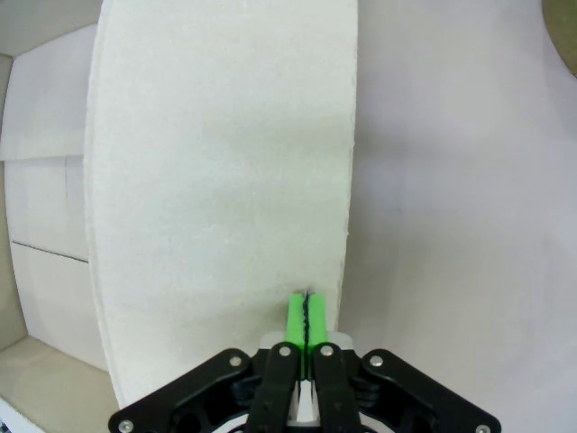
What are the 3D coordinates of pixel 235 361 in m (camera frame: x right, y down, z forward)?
(-0.017, 0.044, 0.097)

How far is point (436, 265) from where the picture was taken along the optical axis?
0.205 m

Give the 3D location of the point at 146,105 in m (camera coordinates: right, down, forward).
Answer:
(-0.058, -0.049, 0.116)

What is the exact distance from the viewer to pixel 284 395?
0.081 m

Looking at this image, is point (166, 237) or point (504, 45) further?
point (504, 45)

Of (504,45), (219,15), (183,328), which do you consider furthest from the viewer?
(504,45)

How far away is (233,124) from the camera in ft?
0.398

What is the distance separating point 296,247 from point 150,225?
0.203 feet

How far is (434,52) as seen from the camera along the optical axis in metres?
0.179

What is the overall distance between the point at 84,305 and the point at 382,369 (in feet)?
0.950

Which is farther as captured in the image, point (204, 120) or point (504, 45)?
point (504, 45)

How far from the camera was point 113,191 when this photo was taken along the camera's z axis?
0.122 m

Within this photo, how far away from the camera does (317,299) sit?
0.132 metres

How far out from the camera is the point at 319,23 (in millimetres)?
115

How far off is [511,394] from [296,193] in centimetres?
27.1

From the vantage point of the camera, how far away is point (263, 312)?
138 mm

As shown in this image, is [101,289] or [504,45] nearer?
[101,289]

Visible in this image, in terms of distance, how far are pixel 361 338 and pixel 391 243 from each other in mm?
75

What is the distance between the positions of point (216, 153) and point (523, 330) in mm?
257

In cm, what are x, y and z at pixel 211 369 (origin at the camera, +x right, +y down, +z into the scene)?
(-2.4, 4.6, 9.3)

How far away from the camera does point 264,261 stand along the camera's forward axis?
0.134 meters

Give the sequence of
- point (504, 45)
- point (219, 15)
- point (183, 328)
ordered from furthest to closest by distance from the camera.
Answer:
point (504, 45) > point (183, 328) > point (219, 15)

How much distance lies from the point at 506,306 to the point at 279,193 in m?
0.198
